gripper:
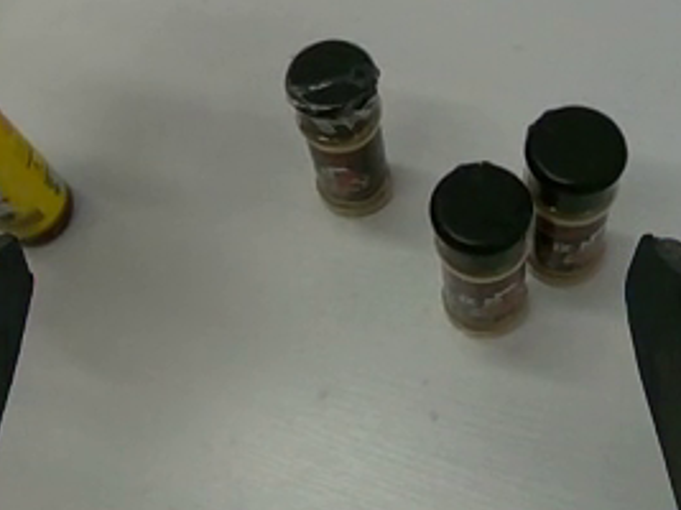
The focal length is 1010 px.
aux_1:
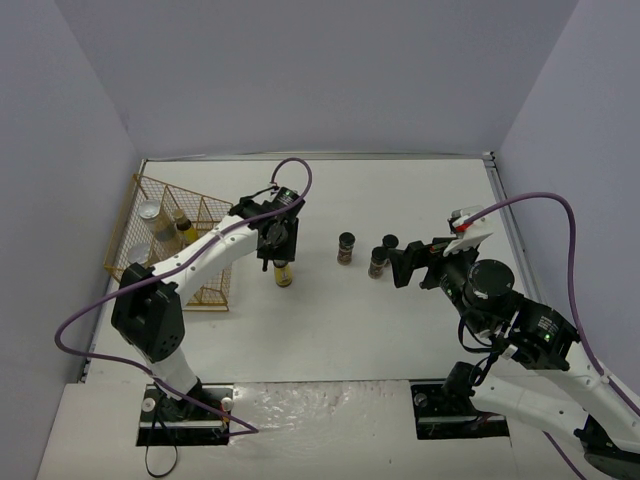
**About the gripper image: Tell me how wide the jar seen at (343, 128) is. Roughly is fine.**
Looks like 4 centimeters.

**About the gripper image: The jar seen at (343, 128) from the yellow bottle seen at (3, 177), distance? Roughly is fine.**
That's roughly 17 centimeters.

